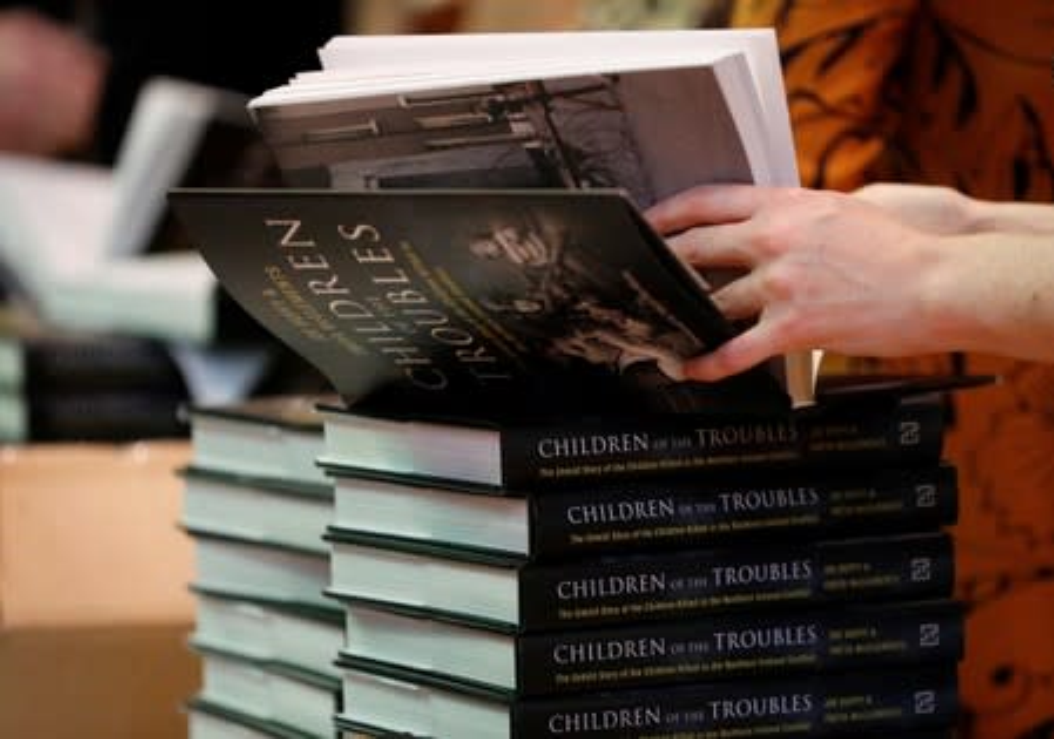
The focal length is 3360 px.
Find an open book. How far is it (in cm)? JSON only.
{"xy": [498, 191], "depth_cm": 132.1}
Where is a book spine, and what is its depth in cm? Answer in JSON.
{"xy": [738, 648], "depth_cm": 141.3}
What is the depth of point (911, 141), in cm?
166.6
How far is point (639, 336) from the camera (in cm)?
137.6
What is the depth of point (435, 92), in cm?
135.5
